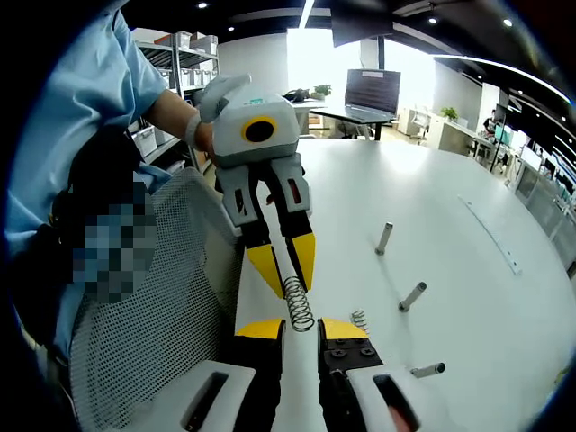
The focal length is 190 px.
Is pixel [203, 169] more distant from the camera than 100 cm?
yes

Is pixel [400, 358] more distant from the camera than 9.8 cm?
yes

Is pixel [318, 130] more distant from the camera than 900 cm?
no

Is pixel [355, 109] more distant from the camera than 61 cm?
yes

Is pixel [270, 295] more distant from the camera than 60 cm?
no

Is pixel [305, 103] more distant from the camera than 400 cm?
no

